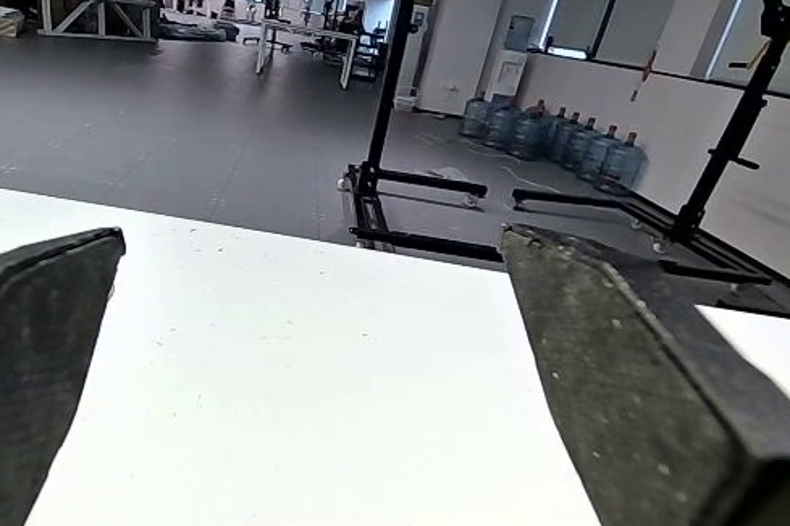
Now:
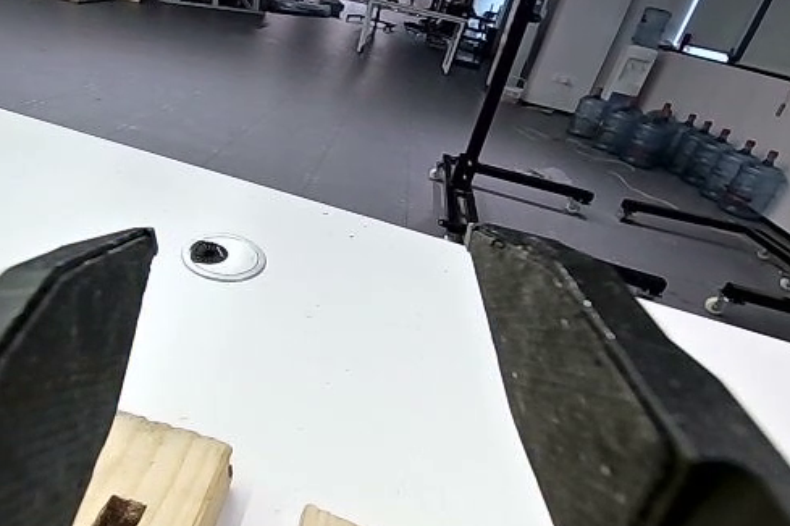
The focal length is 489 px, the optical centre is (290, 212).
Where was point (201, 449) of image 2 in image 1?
out of view
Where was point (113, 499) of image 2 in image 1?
out of view
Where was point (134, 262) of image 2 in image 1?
on the gripper
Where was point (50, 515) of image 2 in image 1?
on the gripper
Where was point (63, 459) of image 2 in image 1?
on the gripper
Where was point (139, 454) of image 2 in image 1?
out of view
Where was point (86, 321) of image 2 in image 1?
on the gripper
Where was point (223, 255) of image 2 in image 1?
hidden
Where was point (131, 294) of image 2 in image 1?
on the gripper
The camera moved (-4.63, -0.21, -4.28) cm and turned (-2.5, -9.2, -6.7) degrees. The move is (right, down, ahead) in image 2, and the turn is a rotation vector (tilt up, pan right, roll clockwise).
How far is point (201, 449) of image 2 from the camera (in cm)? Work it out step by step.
Match in image 1: out of view, so can't triangulate
Depth ≈ 19.0 cm
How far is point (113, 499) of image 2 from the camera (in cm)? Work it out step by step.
Match in image 1: out of view, so can't triangulate
Depth ≈ 16.9 cm
